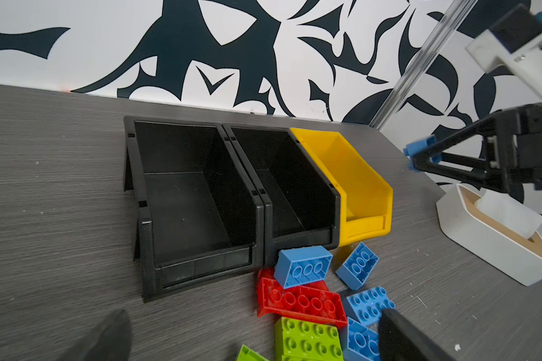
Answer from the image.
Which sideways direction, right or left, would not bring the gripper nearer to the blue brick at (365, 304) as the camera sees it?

left

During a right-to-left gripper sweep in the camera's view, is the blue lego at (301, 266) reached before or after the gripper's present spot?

before

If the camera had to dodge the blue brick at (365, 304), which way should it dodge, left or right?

left

